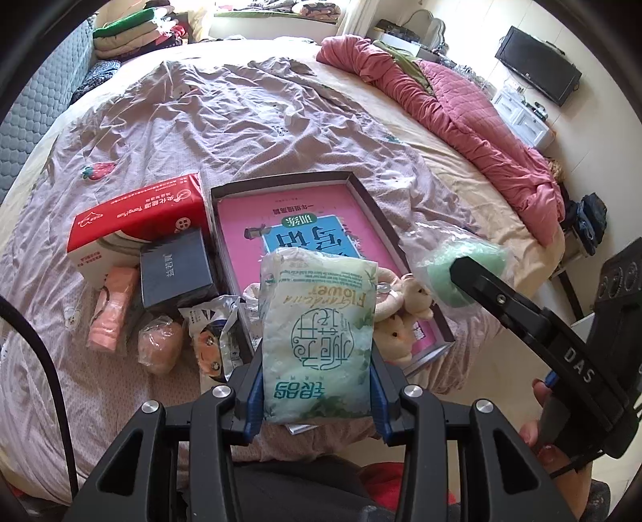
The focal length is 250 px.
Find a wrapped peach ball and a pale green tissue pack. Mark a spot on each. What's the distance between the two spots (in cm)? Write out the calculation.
Wrapped peach ball: pixel (157, 345), depth ≈ 17.5 cm
Pale green tissue pack: pixel (317, 337), depth ≈ 9.4 cm
Gap in the image plane ≈ 14.3 cm
Depth gap = 17.5 − 9.4 = 8.1 cm
Total distance = √(gap in the image plane² + depth gap²) = √(14.3² + 8.1²) = 16.4 cm
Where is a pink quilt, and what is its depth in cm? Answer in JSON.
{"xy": [474, 113], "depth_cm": 59.2}
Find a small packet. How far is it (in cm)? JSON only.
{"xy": [213, 341], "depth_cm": 20.3}
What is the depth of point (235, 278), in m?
0.266
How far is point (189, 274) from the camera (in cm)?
20.3
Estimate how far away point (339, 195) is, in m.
0.368
